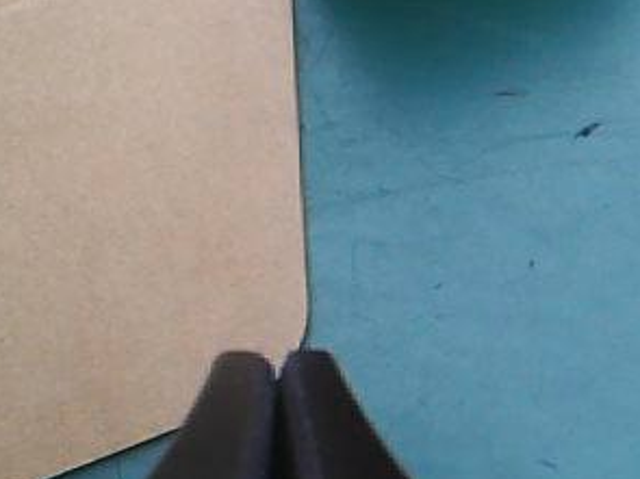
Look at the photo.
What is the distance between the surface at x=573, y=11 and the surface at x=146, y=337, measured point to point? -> It comes to 0.114 meters.
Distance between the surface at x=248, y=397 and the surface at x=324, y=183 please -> Close to 0.120 meters.
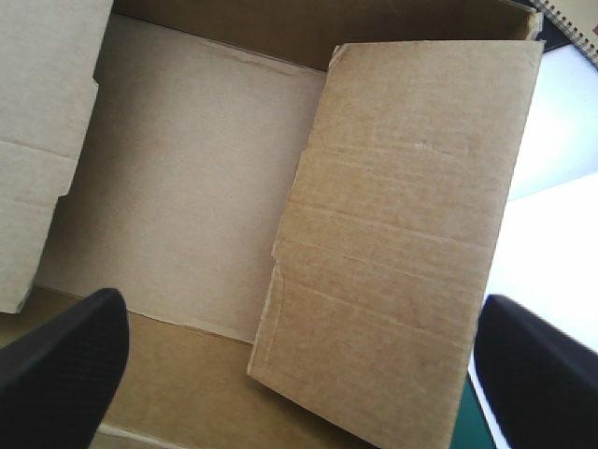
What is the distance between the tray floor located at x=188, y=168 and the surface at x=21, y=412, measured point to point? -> It comes to 0.219 meters.
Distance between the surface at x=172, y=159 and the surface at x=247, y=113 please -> Close to 0.055 meters.
